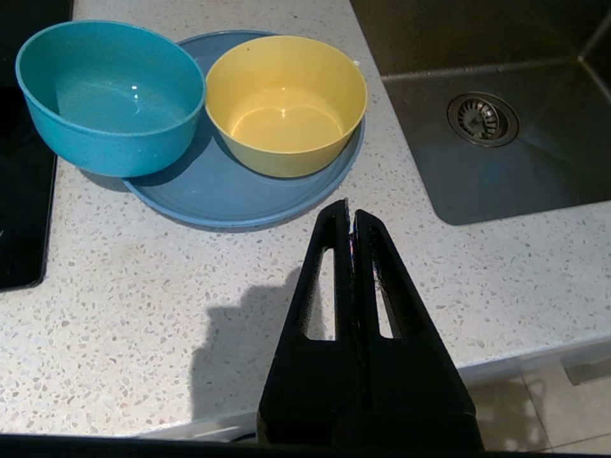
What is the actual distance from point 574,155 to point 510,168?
0.11 metres

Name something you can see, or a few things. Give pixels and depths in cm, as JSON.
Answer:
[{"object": "yellow bowl", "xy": [284, 105], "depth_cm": 33.6}, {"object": "teal bowl", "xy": [110, 98], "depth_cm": 30.9}, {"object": "grey-blue plate", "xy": [229, 194], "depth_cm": 30.1}]

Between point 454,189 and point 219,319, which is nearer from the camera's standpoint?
point 219,319

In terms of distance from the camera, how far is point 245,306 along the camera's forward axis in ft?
0.86

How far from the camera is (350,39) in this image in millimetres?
395

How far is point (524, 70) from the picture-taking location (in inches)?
28.29

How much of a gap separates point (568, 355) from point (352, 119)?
0.754 feet

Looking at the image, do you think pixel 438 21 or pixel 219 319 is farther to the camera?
pixel 438 21

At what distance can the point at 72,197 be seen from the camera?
29.6 cm

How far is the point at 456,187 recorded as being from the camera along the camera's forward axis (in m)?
0.60

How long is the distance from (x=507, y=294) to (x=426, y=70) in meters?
0.54

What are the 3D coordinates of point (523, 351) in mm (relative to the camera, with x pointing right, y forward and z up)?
(138, 259, -78)

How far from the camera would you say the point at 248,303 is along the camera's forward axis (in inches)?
10.38

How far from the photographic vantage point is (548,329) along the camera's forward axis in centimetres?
26.6

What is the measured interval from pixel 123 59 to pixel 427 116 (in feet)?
1.61

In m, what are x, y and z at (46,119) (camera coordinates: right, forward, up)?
(-0.149, 0.234, 0.062)

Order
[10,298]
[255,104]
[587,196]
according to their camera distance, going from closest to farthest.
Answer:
[10,298] → [255,104] → [587,196]

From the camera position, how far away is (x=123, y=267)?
27.2cm
